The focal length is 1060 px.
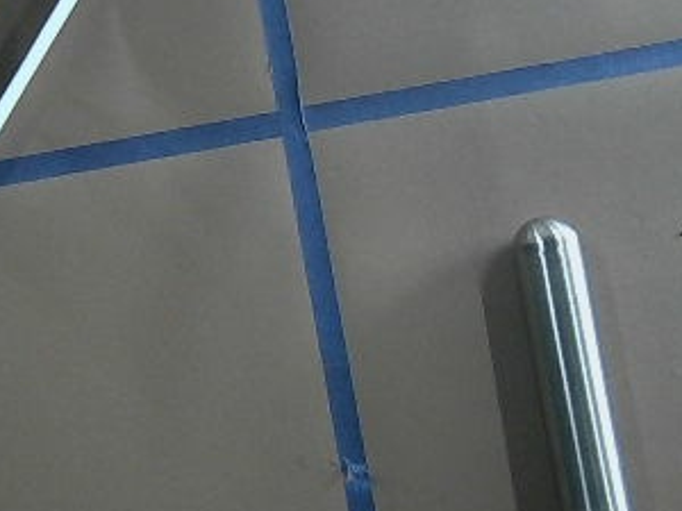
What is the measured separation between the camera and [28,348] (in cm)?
39.0

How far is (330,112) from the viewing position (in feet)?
1.306

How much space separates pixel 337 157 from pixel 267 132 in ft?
0.092

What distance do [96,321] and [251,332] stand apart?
5.8 cm

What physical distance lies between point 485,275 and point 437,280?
0.71 inches

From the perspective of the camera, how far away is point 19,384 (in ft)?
1.279

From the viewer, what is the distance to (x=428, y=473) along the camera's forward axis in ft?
1.305

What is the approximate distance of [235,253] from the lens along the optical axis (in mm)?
395

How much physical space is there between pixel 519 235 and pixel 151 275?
0.449 ft

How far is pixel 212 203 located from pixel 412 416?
0.359 ft

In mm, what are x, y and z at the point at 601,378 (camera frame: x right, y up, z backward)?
(93, -44, -386)

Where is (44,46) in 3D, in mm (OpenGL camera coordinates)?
(-111, 78, -389)

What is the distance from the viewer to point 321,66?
39.8cm

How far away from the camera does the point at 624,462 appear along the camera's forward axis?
40.2 cm

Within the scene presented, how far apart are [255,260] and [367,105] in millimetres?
72

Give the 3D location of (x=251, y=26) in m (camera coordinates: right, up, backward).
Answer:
(-0.034, 0.087, -0.396)

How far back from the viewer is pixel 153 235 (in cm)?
39.3

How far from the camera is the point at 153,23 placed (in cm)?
39.4
